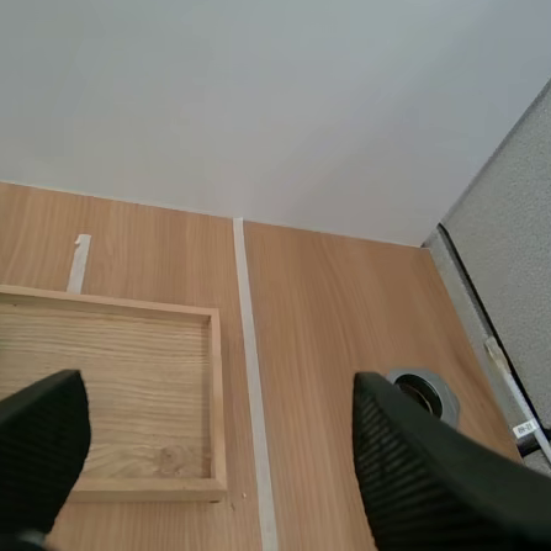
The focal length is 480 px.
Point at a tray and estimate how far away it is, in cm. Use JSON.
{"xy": [146, 356], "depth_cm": 40.6}
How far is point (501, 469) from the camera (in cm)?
6.9
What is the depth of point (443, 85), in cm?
47.0
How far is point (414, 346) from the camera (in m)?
0.523
